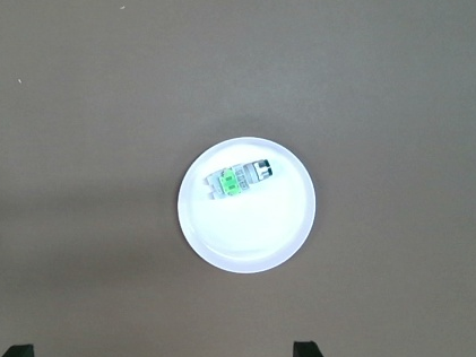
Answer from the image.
- In this image, is the white plate seen at (248, 232) narrower than 0.31 m?
a: No b: Yes
- b
- Tell me how far into the scene the white plate seen at (248, 232) sits, measured from the camera.
a: 0.420 m b: 0.202 m c: 0.291 m d: 0.607 m
- d
